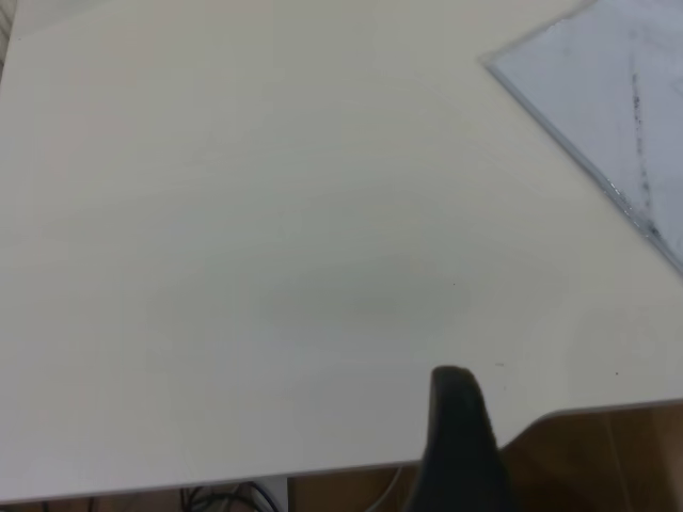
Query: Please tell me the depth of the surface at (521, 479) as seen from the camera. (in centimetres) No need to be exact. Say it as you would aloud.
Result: one hundred fifteen centimetres
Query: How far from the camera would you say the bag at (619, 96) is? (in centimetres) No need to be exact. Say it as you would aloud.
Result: fifty-five centimetres
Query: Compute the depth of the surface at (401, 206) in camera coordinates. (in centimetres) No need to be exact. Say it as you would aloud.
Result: fifty-two centimetres
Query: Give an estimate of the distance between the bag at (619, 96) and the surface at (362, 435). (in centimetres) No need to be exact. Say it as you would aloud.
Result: thirty-five centimetres
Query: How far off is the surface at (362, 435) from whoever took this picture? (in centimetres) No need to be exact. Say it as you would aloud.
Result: forty-four centimetres
